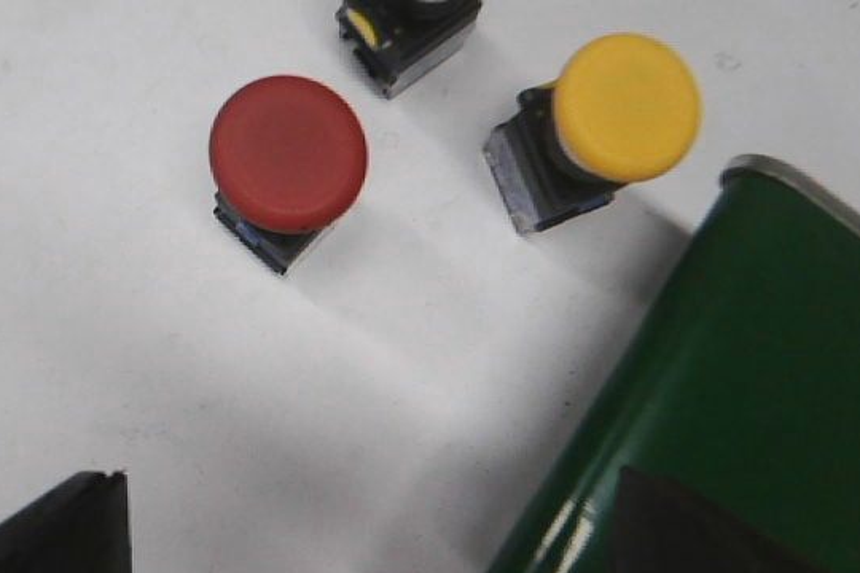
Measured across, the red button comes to 3.7 centimeters.
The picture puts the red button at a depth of 18.7 centimeters.
